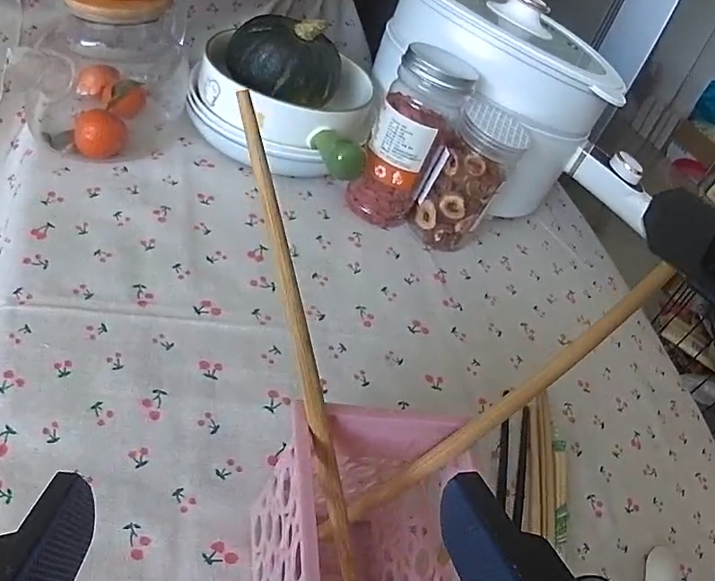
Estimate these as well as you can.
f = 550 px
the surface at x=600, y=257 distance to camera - 582 mm.
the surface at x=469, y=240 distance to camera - 497 mm.
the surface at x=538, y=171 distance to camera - 486 mm.
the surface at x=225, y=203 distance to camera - 407 mm.
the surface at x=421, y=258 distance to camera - 451 mm.
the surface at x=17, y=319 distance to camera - 273 mm.
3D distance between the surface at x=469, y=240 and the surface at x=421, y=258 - 71 mm.
